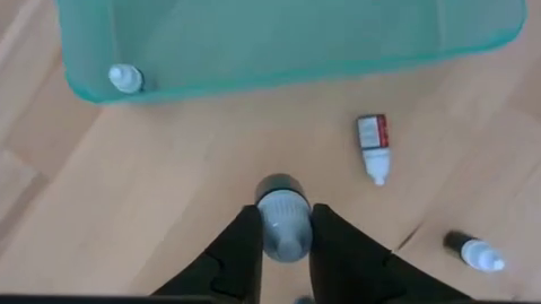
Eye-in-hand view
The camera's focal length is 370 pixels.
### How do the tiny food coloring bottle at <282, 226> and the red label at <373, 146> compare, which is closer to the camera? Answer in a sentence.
Measured from the camera, the closer of the tiny food coloring bottle at <282, 226> and the red label at <373, 146> is the tiny food coloring bottle.

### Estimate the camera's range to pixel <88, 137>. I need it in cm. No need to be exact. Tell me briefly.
The depth of pixel <88, 137> is 26 cm.

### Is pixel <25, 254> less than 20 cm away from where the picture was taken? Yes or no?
no

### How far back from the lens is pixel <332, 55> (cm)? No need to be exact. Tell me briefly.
Pixel <332, 55> is at a depth of 27 cm.

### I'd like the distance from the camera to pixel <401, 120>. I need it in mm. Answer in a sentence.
Relative to the camera, pixel <401, 120> sits at a depth of 273 mm.

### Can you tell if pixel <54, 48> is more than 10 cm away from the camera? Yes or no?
yes

